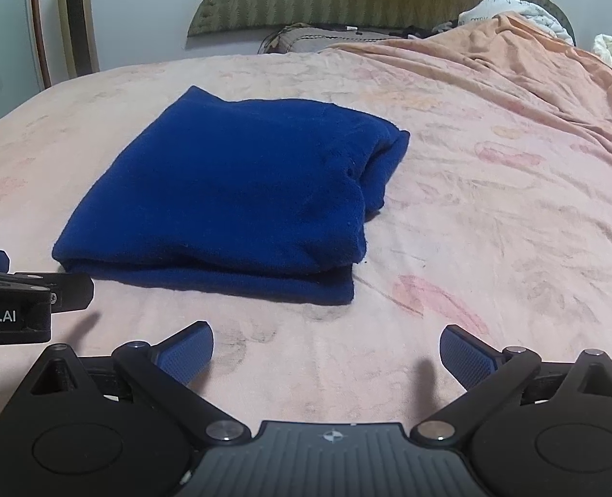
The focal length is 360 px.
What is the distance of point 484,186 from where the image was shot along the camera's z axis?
279mm

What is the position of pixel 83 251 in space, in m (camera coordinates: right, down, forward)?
(-0.143, 0.002, 0.198)

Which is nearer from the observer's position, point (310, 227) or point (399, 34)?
point (310, 227)

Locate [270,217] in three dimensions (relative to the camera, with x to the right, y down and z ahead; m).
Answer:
(-0.022, -0.018, 0.213)

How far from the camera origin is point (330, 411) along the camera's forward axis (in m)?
0.147

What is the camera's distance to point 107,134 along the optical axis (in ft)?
1.262

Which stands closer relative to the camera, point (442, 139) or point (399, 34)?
point (442, 139)

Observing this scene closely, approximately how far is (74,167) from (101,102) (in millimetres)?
256

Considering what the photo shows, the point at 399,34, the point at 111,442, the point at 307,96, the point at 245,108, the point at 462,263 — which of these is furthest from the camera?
the point at 399,34

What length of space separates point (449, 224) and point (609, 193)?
221 mm

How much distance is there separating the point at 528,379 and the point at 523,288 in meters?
0.144

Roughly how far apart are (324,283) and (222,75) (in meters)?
0.509

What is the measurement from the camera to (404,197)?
26.8 centimetres

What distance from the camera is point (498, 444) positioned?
0.157ft

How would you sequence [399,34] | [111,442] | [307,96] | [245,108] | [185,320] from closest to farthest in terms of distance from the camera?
[111,442] → [185,320] → [245,108] → [307,96] → [399,34]

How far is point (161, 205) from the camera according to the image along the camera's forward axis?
0.711 ft

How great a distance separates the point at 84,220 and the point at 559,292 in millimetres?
316

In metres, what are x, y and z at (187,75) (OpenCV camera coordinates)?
(-0.223, -0.316, 0.579)

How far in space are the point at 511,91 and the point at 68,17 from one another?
4.739 feet

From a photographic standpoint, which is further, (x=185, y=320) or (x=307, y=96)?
(x=307, y=96)

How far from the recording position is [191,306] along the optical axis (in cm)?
19.1

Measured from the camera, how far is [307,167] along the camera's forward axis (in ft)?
0.795

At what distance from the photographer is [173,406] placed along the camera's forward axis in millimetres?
65
